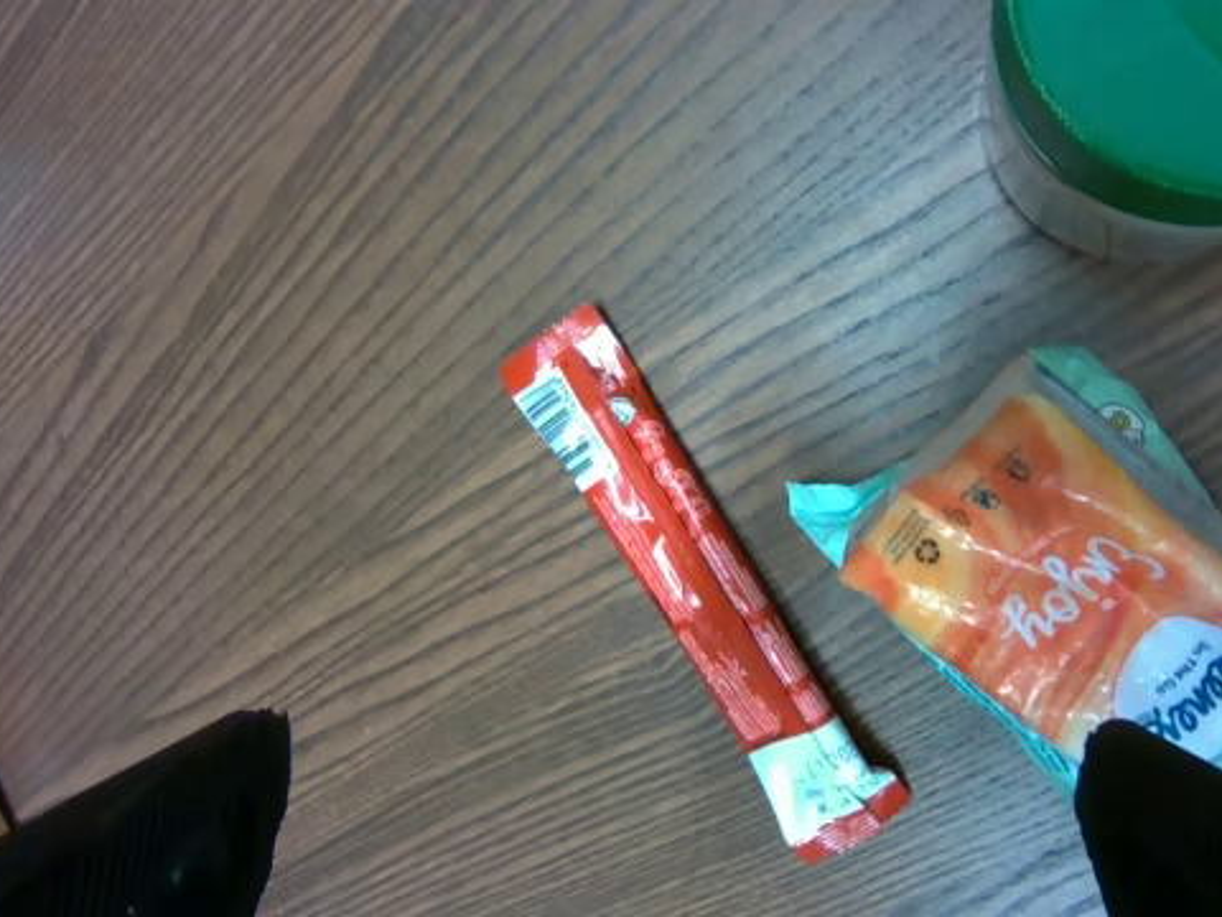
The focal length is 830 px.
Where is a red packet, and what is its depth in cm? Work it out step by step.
Location: (574, 380)
Edge pixels: (541, 338), (862, 839)
Apparent size = √((862 − 541)² + (839 − 338)²) = 595 px
True size ≈ 15.5 cm
Depth = focal length × true size / apparent size = 830 × 15.5 / 595 = 21.6 cm
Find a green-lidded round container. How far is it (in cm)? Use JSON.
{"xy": [1195, 115], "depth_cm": 10.5}
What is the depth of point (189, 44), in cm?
25.6
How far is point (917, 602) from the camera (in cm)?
15.4
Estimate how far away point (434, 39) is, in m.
0.229
